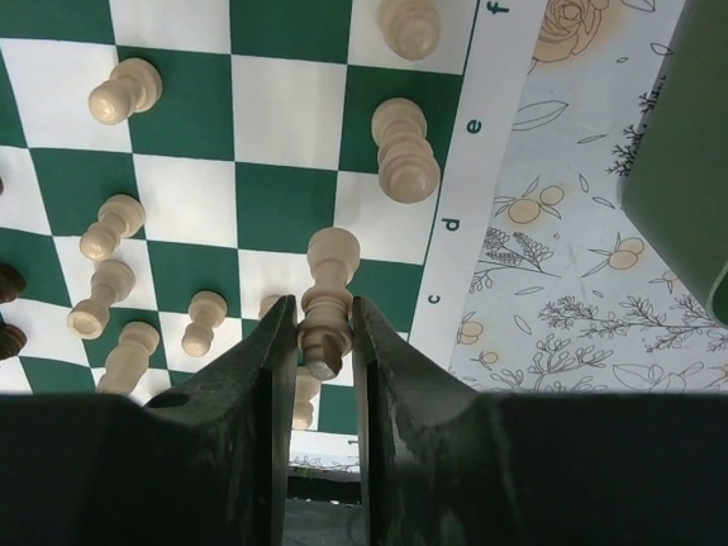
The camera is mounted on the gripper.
Which sideways direction, right or left, would bring the gripper nearer to the dark brown pawn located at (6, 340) as the camera sees it? Answer: Left.
Which gripper side, right or left, should face the dark brown pawn for a sideways push, as the camera sees it? Answer: Left.
